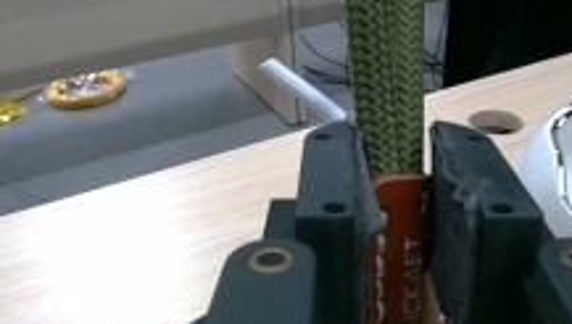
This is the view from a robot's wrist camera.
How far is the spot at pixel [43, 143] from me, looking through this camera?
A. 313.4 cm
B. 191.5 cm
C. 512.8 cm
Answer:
B. 191.5 cm
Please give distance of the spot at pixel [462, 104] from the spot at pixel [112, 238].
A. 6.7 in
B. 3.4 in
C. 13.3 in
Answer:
C. 13.3 in
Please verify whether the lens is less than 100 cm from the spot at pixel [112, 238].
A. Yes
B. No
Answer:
A. Yes
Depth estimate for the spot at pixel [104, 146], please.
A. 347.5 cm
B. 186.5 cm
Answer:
B. 186.5 cm
